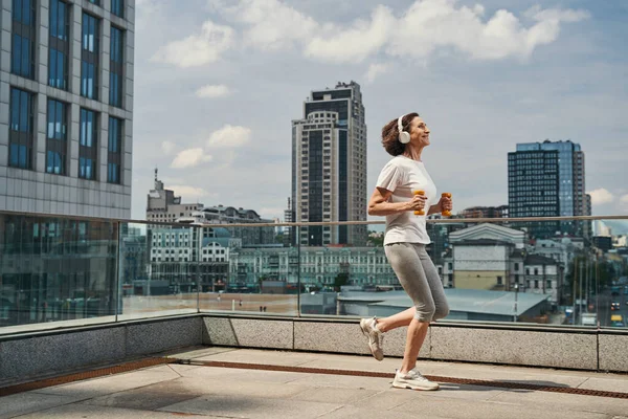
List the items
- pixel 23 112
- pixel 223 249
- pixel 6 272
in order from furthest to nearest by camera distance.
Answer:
pixel 23 112 > pixel 223 249 > pixel 6 272

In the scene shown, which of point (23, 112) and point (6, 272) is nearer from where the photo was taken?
point (6, 272)

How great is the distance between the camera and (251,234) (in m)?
8.22

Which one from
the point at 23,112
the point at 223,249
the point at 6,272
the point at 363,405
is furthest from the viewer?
the point at 23,112

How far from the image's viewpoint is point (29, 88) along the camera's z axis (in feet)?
169

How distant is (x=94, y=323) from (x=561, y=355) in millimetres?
4199

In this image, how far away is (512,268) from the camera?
6773 millimetres

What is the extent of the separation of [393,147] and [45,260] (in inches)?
122

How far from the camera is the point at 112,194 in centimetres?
5984

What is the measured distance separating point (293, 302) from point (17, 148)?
47.5 metres

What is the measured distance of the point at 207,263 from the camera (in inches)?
333

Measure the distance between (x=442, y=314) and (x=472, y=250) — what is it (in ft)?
5.36

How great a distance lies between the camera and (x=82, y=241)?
6875mm

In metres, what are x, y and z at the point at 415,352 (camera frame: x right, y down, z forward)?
(0.72, 1.02, 5.44)

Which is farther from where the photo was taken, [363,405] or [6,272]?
[6,272]

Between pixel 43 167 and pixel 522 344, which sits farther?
pixel 43 167

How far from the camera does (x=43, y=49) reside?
53.1 meters

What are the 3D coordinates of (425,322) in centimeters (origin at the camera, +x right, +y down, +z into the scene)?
(79, 80, 543)

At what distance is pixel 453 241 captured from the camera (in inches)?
281

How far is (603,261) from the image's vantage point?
6.51 meters

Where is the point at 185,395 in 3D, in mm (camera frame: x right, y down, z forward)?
(-902, 1307, 5363)

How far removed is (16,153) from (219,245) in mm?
46683

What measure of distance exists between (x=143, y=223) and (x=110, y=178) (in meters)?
53.8
